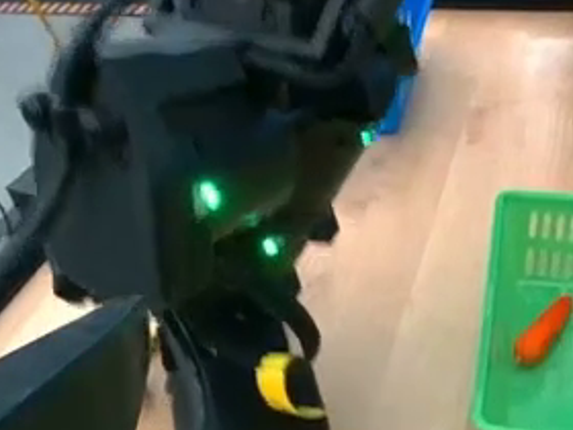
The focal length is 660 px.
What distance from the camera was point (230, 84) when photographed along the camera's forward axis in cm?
20.3

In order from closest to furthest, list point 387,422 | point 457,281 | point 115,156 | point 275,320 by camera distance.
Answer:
point 115,156
point 275,320
point 387,422
point 457,281

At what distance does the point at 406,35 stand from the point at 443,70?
33.7 centimetres

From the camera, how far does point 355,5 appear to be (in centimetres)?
20.7

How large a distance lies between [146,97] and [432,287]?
25.9 cm

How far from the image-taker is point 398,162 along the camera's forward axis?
491mm

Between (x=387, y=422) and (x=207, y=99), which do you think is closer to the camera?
(x=207, y=99)

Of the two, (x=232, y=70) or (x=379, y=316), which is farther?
(x=379, y=316)

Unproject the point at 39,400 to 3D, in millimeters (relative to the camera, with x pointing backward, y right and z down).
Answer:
(-74, -27, 20)

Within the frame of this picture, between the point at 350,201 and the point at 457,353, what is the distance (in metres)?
0.15

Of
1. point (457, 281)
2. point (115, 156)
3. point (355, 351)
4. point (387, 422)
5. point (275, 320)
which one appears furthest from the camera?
point (457, 281)

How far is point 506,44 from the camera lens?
23.68 inches

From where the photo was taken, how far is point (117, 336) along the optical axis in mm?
93

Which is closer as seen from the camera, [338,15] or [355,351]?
[338,15]

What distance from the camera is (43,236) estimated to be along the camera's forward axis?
215 mm

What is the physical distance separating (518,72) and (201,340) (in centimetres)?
41.3

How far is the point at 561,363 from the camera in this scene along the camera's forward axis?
0.34 m

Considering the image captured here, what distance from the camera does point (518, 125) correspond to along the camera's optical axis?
0.50 meters

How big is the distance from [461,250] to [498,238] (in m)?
0.08

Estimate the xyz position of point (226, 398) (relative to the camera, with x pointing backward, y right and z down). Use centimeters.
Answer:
(-25.6, -2.3, 7.1)

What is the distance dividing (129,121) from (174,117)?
12 mm

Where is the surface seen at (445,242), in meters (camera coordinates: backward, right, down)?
(-0.421, 0.101, 0.018)

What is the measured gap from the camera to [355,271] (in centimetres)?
41.4
